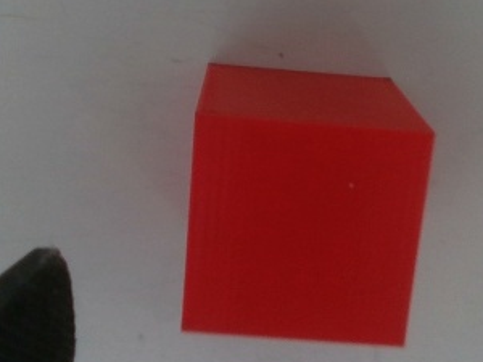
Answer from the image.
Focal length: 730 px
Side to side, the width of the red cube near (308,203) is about forty-eight millimetres.
